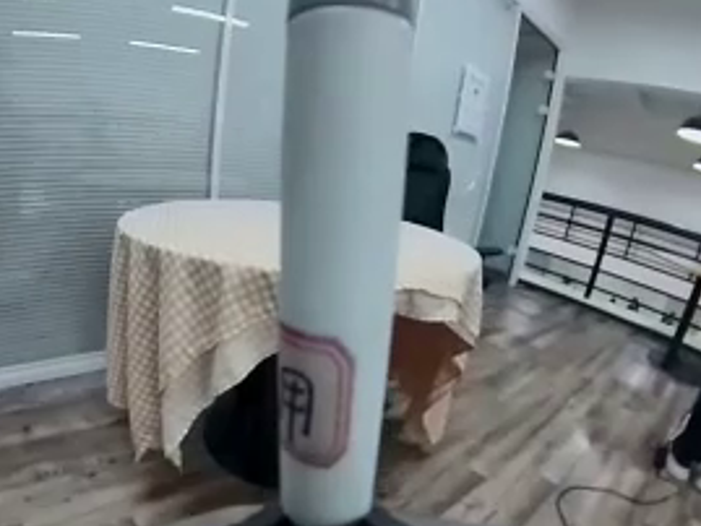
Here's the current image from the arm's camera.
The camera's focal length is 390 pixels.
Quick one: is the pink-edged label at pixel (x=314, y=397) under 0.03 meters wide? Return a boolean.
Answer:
True
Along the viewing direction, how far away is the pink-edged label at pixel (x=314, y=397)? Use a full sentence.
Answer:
In camera coordinates, the pink-edged label at pixel (x=314, y=397) has a depth of 79 millimeters.
